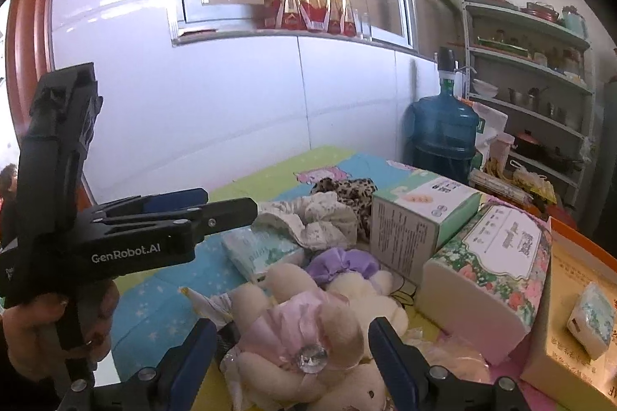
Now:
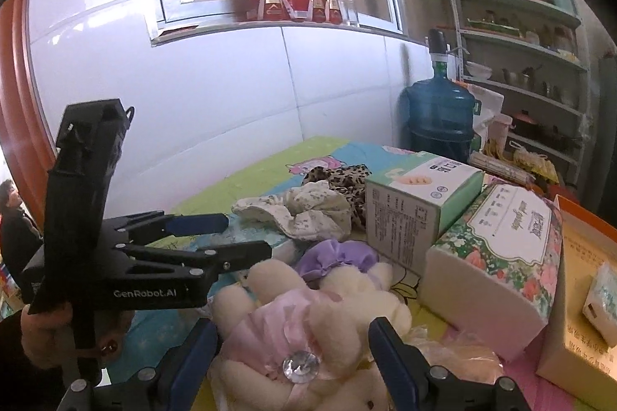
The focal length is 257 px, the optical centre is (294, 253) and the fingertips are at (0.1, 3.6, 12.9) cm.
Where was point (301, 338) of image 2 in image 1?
[314, 333]
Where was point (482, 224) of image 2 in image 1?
[476, 241]
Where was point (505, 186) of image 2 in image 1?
[500, 207]
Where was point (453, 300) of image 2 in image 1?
[446, 307]
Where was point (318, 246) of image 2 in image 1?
[325, 253]
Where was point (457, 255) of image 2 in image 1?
[452, 268]
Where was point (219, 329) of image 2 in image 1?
[237, 324]
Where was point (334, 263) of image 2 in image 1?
[340, 270]
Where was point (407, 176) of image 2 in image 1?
[410, 194]
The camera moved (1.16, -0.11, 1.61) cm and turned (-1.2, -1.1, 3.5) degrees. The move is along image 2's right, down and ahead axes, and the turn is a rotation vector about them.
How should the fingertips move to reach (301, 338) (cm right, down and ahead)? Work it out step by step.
Same point in image 1: (314, 333)
Lens distortion: small
Corrected for the turn = (314, 333) rotated by (1.2, 1.1, -3.5) degrees = (323, 326)
Disparity in x = 323 - 301 = 22 px
Pixels from centre = 323 - 294 = 29 px
Depth = (focal length · move right - pixels from centre · move ahead) / disparity = (257 · 1.16 - 29 · 1.61) / 22 = (298.12 - 46.69) / 22 = 251.43 / 22 = 11.4 cm
Right of the camera ≈ 0.3 cm
Down from the camera ≈ 4.0 cm
Offset = (right, down, depth) - fingertips = (0.3, 4.0, 11.4) - (0.1, 3.6, 12.9) = (0.2, 0.4, -1.5) cm
Is that point where the fingertips would close? yes
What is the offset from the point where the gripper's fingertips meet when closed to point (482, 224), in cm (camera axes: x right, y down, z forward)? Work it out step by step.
Same point in image 1: (476, 241)
Lens distortion: too large to triangulate
Estimated depth ≈ 12.8 cm
Right of the camera ≈ 11.7 cm
Down from the camera ≈ -1.8 cm
Offset = (right, down, depth) - fingertips = (11.7, -1.8, 12.8) - (0.1, 3.6, 12.9) = (11.6, -5.4, -0.1) cm
Is that point where the fingertips would close? no
